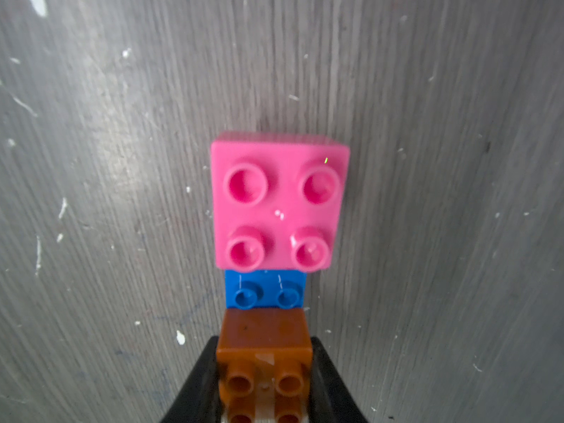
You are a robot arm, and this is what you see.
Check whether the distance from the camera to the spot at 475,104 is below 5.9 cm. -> no
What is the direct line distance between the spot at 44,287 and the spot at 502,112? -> about 20.4 cm
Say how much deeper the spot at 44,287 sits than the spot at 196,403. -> about 4.2 cm
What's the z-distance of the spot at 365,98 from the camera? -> about 8.6 cm
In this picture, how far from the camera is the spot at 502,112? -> about 9.4 cm
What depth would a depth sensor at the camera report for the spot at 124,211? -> about 9.4 cm
